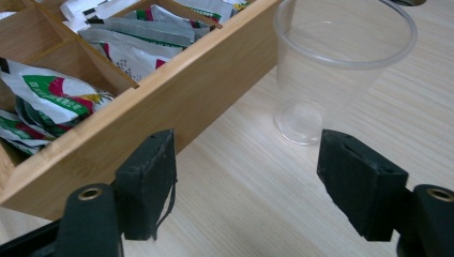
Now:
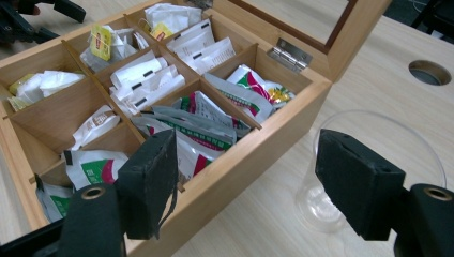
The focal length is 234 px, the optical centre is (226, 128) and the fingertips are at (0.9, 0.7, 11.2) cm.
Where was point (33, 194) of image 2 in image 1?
out of view
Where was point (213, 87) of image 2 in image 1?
[171, 1]
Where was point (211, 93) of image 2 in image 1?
[168, 6]
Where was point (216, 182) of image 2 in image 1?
[174, 78]
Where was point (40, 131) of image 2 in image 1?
out of view
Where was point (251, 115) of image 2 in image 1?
[211, 20]
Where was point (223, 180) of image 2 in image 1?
[181, 79]
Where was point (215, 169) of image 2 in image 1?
[172, 66]
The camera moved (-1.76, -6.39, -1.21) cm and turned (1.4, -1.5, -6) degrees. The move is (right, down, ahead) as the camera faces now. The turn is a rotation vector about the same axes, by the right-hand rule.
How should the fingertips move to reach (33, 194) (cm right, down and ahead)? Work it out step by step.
In image 1: out of view, so can't triangulate
Depth ~ 14.4 cm
Right of the camera = (x - centre x) * depth / focal length = (33 - 226) * 14.4 / 234 = -11.9 cm
Down from the camera = (y - centre y) * depth / focal length = (194 - 128) * 14.4 / 234 = 4.1 cm
From the fingertips = (right, down, depth) - fingertips = (-11.9, 4.1, 14.4) - (0.9, 0.7, 11.2) = (-12.8, 3.4, 3.2) cm
Between the fingers? no
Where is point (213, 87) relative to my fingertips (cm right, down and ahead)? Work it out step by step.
In image 1: (171, 1)
Lens distortion: small
With the camera's turn undone = (171, 1) rotated by (-1.4, 1.5, 6) degrees = (191, 4)
Disparity in y = 4 - 87 = -83 px
Pixels from centre = 4 - 128 = -124 px
Depth = (focal length * move down - pixels from centre * move ahead) / disparity = (234 * (-6.39) - (-124) * (-1.21)) / (-83) = (-1495.26 - 150.04) / (-83) = -1645.3 / (-83) = 19.8 cm
Right of the camera = (x - centre x) * depth / focal length = (213 - 226) * 19.8 / 234 = -1.1 cm
Down from the camera = (y - centre y) * depth / focal length = (87 - 128) * 19.8 / 234 = -3.5 cm
From the fingertips = (right, down, depth) - fingertips = (-1.1, -3.5, 19.8) - (0.9, 0.7, 11.2) = (-2.0, -4.2, 8.6) cm
Between the fingers? no
